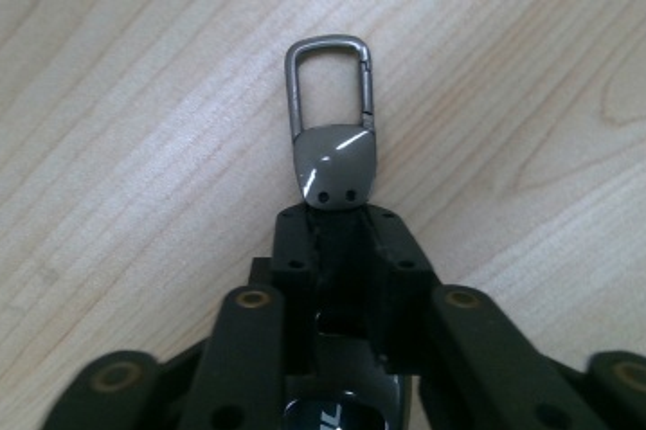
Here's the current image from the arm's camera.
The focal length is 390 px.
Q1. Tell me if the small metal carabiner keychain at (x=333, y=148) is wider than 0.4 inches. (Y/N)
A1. Y

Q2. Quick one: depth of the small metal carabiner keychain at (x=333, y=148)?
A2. From where the picture was taken, the small metal carabiner keychain at (x=333, y=148) is about 3.3 inches away.

